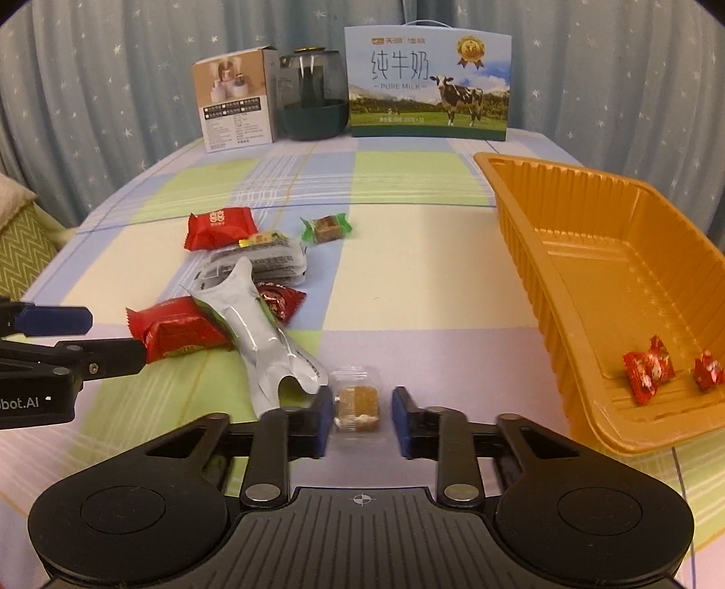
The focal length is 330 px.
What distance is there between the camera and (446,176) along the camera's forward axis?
38.3 cm

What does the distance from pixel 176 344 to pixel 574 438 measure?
0.24 meters

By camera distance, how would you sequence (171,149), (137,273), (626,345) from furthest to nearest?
(171,149) → (137,273) → (626,345)

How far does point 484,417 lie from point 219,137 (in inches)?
24.27

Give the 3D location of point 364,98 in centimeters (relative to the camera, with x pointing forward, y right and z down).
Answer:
(48.1, 0.4, -35.6)

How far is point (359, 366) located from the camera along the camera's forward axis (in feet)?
0.64

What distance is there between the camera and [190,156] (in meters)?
0.55

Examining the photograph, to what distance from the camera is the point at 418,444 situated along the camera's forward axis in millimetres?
93

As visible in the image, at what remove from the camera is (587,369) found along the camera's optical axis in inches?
4.09

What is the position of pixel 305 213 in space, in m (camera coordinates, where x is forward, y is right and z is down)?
(0.327, -0.056, -0.101)

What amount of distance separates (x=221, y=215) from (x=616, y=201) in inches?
15.39

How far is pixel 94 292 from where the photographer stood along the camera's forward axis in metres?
0.26

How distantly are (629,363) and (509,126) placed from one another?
702 mm

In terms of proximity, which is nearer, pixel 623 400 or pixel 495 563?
pixel 495 563

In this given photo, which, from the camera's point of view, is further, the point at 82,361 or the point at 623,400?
the point at 623,400

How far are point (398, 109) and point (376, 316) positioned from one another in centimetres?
43.7

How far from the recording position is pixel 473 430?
0.09 meters

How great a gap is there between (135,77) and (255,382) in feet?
3.14

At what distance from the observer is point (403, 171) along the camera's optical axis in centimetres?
39.4

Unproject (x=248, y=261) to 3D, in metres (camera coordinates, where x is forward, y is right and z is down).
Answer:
(0.227, -0.079, -0.037)

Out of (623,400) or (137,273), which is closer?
(623,400)

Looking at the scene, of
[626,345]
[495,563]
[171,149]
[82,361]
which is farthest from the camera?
[171,149]

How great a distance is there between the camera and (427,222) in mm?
305
